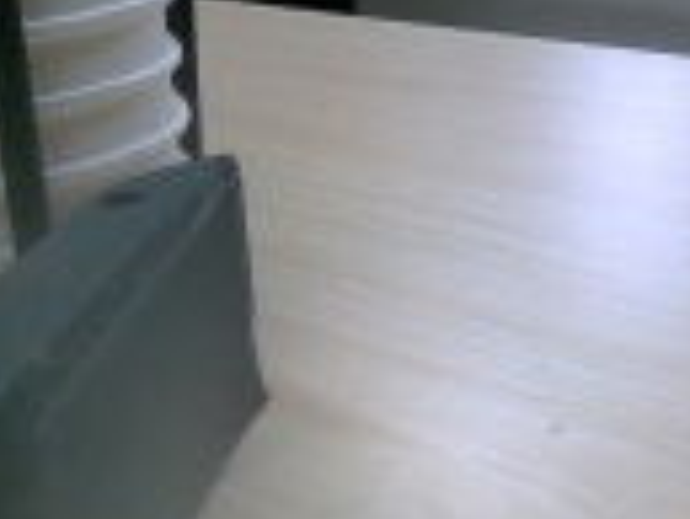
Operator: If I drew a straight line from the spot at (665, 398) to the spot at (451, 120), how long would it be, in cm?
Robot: Approx. 23.6 cm
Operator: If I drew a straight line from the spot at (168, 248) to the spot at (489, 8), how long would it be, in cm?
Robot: Approx. 171.0 cm
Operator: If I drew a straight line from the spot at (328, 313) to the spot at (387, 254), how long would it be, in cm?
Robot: Approx. 4.1 cm
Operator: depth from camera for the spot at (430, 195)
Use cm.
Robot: Approx. 39.1 cm
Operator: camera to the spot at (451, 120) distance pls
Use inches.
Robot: Approx. 18.6 in
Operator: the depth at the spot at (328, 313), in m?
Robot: Approx. 0.314 m
